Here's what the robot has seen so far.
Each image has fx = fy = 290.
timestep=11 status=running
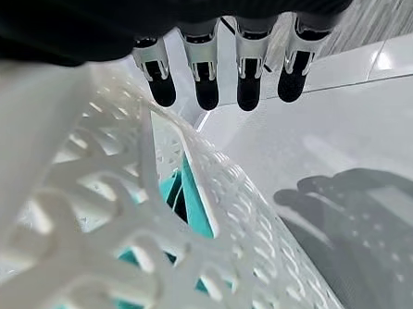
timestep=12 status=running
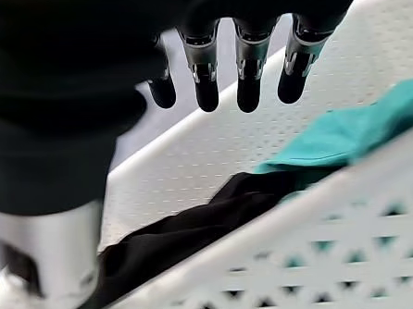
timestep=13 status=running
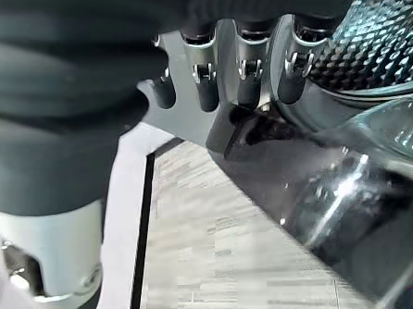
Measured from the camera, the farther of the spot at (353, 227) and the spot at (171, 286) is the spot at (171, 286).
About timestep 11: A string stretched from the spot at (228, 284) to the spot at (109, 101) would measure 5.8 centimeters.
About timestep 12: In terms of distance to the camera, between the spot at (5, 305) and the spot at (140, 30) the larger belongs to the spot at (5, 305).
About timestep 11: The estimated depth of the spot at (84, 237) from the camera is 5.6 centimeters.
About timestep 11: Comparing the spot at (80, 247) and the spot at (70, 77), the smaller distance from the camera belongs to the spot at (80, 247).
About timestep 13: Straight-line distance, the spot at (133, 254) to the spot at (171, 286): 29.1 centimeters.
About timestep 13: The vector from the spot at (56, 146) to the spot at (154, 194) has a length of 134.3 centimeters.
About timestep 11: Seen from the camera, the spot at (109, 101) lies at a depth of 8.4 centimeters.
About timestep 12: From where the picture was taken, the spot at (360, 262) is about 8.3 centimeters away.
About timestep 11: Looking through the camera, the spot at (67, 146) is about 7.2 centimeters away.
